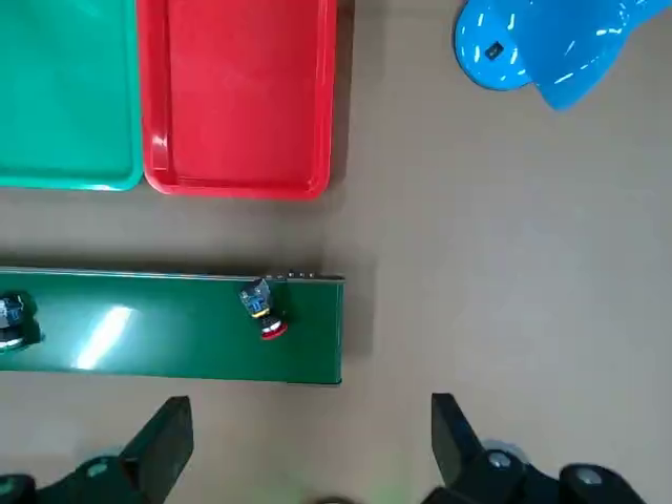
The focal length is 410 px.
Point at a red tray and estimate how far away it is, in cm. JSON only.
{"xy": [236, 72], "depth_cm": 56.9}
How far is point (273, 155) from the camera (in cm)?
59.0
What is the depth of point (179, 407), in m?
0.130
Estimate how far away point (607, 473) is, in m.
0.089
